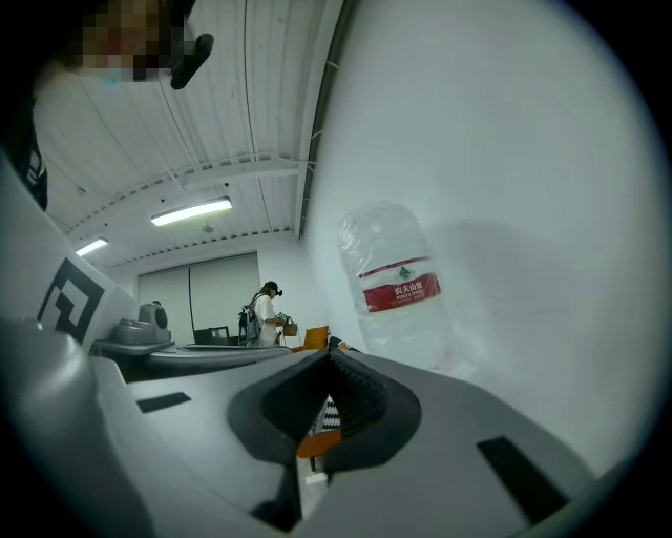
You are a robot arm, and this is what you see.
i need the depth for pixel (458, 229)
0.4 metres

Pixel (458, 229) from pixel (461, 372), distance?
0.4 metres

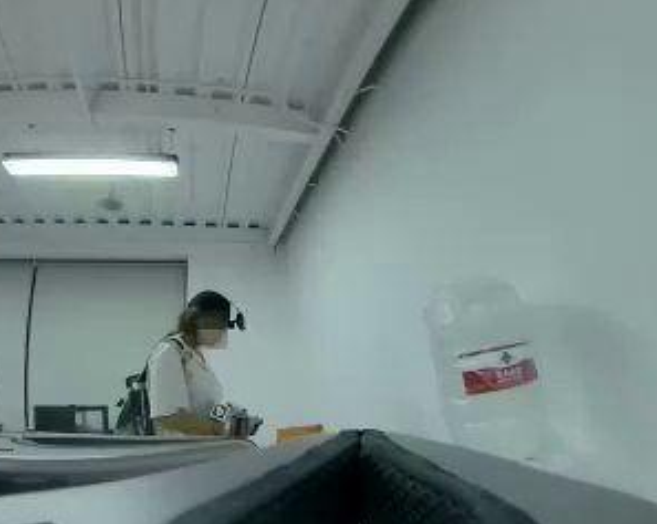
i need the depth for pixel (644, 120)
0.5 metres

Pixel (501, 405) from pixel (644, 120), distance?
0.8 metres

